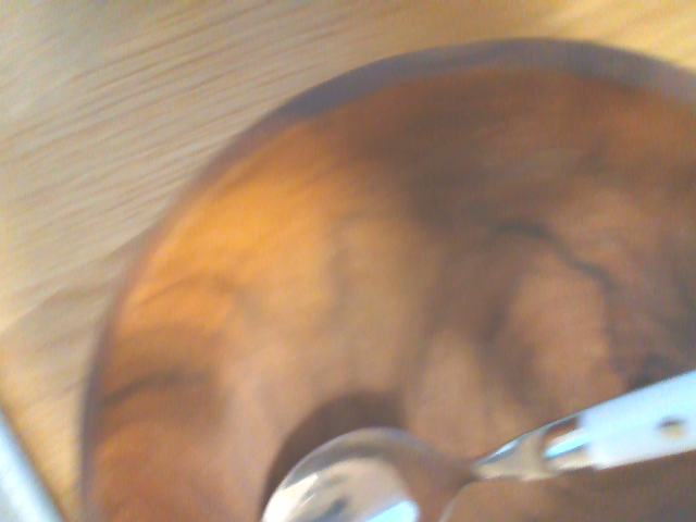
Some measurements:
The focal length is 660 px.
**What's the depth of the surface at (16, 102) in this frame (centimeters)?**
Roughly 20.0 centimeters from the viewpoint.

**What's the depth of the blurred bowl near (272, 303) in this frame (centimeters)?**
Roughly 18.1 centimeters from the viewpoint.

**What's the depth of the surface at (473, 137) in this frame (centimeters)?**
Roughly 15.3 centimeters from the viewpoint.

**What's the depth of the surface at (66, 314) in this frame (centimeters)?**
Roughly 20.0 centimeters from the viewpoint.

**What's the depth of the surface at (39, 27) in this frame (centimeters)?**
Roughly 19.8 centimeters from the viewpoint.

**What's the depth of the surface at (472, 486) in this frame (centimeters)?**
Roughly 17.8 centimeters from the viewpoint.

